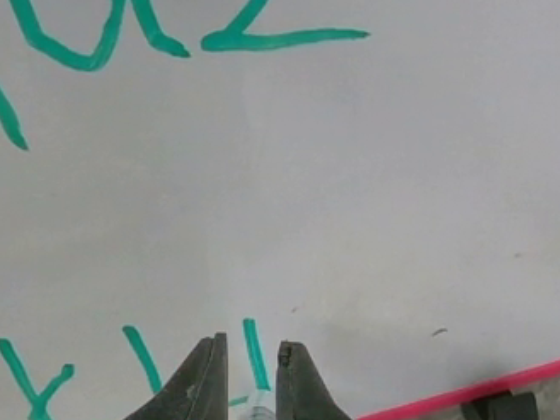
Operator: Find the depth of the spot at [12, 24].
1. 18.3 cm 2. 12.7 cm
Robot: 2
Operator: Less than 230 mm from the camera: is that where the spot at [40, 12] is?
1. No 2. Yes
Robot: 2
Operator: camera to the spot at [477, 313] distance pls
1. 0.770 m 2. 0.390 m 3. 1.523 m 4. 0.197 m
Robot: 4
